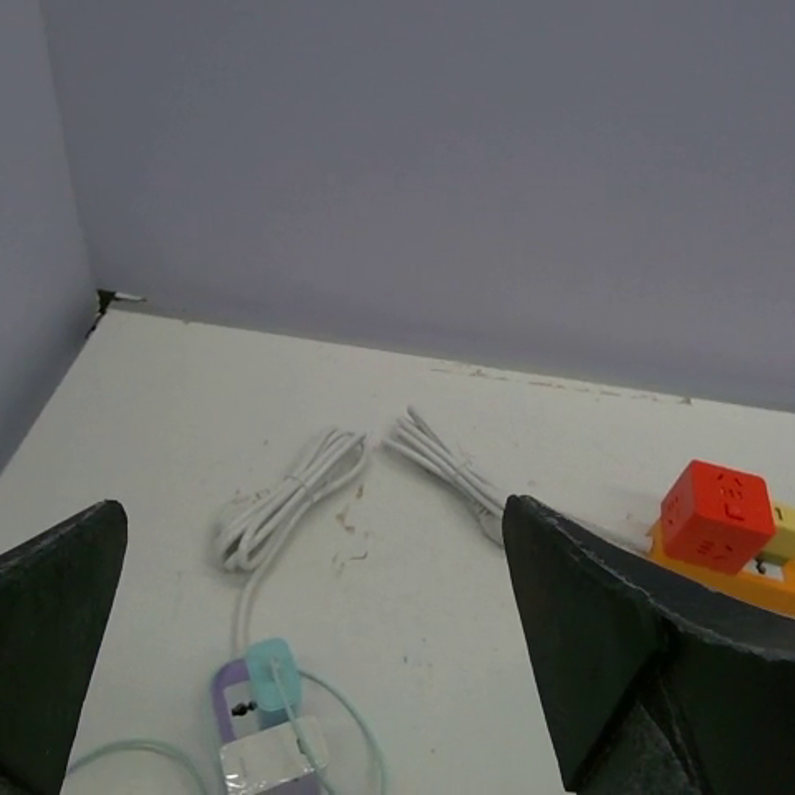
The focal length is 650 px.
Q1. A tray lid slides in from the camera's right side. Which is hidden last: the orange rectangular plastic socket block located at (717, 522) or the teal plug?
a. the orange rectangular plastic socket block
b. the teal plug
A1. b

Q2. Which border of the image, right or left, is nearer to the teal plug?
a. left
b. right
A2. a

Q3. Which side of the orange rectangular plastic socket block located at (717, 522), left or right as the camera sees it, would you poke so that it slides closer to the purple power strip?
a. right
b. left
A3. a

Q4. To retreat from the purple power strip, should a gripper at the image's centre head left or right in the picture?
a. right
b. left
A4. a

